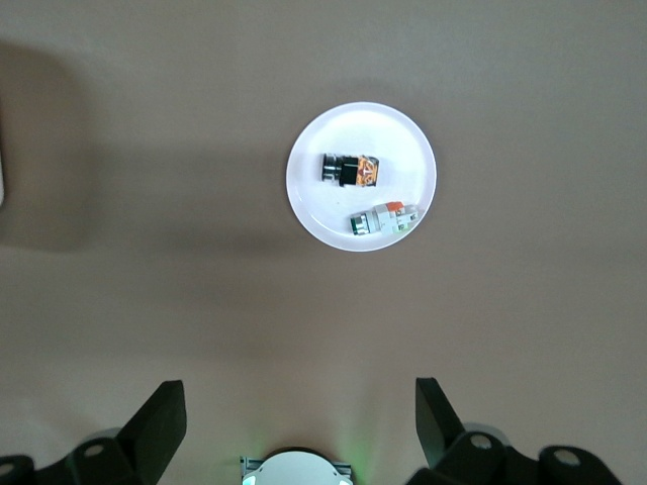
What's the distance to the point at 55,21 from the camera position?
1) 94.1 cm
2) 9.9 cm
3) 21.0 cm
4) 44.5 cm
4) 44.5 cm

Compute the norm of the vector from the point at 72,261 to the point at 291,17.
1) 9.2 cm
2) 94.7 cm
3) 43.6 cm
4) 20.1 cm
3) 43.6 cm

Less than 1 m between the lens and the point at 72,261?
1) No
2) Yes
2) Yes

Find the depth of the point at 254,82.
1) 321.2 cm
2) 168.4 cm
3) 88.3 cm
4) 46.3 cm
4) 46.3 cm

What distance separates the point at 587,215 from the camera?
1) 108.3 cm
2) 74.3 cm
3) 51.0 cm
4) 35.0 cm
3) 51.0 cm

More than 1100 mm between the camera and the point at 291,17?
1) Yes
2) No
2) No

